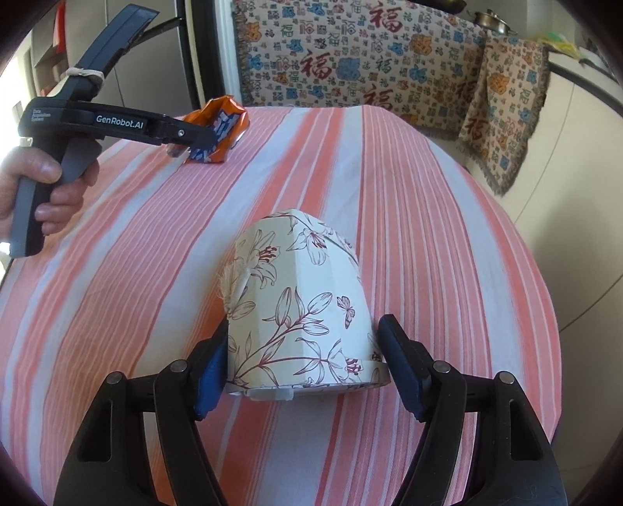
Camera distance of point (184, 301)?
A) 16.2 cm
B) 11.4 cm
Answer:
B) 11.4 cm
point (304, 82) or the floral paper cup located at (300, 311) nearer to camera
A) point (304, 82)
B) the floral paper cup located at (300, 311)
Answer:
B) the floral paper cup located at (300, 311)
what is distance of the can located at (218, 132) to the camera
A) 9.2 cm
B) 42.9 cm
C) 4.3 cm
D) 19.9 cm
Answer:
D) 19.9 cm
How far away from the viewer does the round table located at (448, 241) sit?
A) 23.8 cm
B) 13.1 cm
Answer:
B) 13.1 cm
Looking at this photo, is point (180, 158) farther from the camera than point (399, 186)?
A) No
B) Yes
Answer:
B) Yes
Point (402, 306) or point (193, 93): which one is farther away from the camera?
A) point (193, 93)
B) point (402, 306)
Answer:
A) point (193, 93)
How far off is the can located at (218, 132) from point (342, 375)?
A) 105.3 cm
B) 10.6 cm
C) 22.7 cm
D) 48.9 cm
Answer:
C) 22.7 cm
Tell me the distance from the camera to point (342, 375).
A) 2.2 cm
B) 3.9 cm
C) 1.3 cm
D) 7.0 cm
Answer:
D) 7.0 cm
